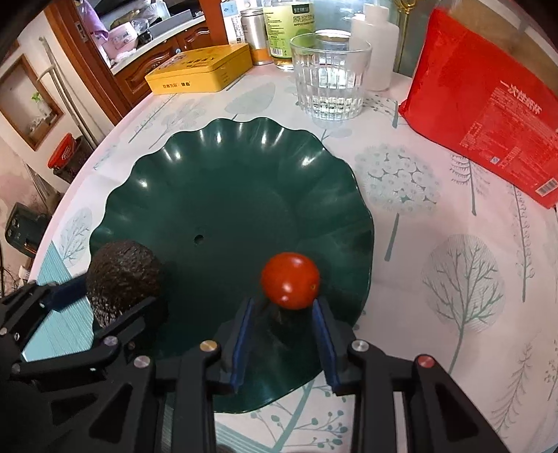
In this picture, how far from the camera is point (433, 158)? 18.7 centimetres.
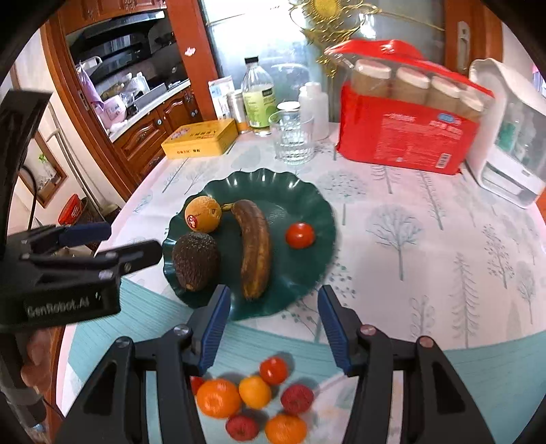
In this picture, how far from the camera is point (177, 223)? 30.0 centimetres.
